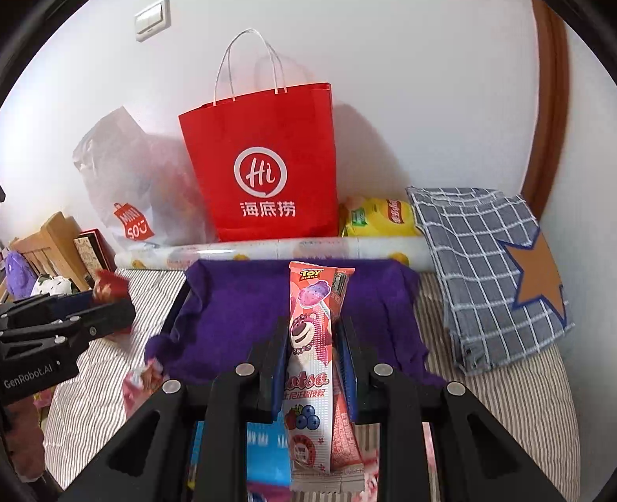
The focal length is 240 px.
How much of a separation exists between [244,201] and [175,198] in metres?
0.14

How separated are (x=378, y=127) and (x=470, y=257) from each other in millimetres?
273

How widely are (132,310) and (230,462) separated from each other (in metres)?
0.14

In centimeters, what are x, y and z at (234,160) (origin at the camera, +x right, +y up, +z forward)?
(-11.1, 13.7, 33.5)

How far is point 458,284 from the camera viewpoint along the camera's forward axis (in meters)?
0.26

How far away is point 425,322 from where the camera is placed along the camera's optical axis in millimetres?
300

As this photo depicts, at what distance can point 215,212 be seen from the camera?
1.336ft

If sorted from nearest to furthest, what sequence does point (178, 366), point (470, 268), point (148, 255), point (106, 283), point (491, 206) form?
1. point (106, 283)
2. point (178, 366)
3. point (470, 268)
4. point (491, 206)
5. point (148, 255)

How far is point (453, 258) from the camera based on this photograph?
284 millimetres

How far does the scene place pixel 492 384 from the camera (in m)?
0.20

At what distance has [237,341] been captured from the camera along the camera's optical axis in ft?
0.98

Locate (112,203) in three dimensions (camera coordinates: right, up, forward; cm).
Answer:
(-37.9, 9.7, 34.8)

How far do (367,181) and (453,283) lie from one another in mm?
271

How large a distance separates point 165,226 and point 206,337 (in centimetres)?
22.6

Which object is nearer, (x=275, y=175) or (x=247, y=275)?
(x=275, y=175)

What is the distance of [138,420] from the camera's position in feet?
0.14

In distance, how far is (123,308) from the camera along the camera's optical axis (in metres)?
0.12

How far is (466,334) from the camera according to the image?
227 millimetres

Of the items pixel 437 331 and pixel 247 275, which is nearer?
pixel 437 331

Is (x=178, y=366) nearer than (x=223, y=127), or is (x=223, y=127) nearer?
(x=178, y=366)

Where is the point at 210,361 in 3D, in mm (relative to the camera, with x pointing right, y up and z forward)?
(-129, -142, 275)

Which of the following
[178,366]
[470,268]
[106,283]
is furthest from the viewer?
[470,268]

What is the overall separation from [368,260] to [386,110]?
269 mm
